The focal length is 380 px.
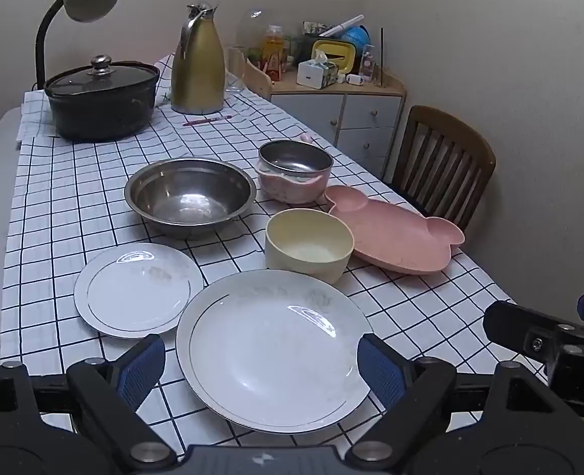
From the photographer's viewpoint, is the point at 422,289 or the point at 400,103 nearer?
the point at 422,289

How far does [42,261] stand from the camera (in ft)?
1.40

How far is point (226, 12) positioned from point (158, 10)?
0.780ft

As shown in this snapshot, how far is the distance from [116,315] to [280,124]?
64.5cm

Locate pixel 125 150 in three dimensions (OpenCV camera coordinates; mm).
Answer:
(-333, -178, 700)

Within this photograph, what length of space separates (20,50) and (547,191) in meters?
1.65

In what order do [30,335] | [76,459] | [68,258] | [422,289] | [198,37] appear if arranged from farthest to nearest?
[198,37], [422,289], [68,258], [30,335], [76,459]

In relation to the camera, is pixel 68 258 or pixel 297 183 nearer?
pixel 68 258

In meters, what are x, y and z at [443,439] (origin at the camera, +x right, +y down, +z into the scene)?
(0.029, 0.037, 0.060)

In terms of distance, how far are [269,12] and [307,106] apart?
393 millimetres

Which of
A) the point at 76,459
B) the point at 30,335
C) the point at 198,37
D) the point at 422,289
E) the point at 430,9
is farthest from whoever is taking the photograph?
the point at 430,9

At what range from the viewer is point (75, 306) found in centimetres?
38.2

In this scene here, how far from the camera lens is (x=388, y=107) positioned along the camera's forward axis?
4.404 ft

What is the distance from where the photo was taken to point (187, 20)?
0.76 metres

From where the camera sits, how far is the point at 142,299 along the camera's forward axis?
405mm

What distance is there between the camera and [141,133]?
0.77 meters

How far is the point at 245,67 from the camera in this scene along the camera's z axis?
1.10 metres

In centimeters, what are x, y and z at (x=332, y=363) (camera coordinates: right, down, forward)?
(4.4, 13.3, 38.5)

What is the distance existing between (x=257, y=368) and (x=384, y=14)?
1.45 m

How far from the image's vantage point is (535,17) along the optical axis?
2.630 feet

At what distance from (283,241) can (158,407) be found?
271mm

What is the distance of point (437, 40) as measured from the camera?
1.14 metres

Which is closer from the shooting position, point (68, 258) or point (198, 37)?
point (68, 258)
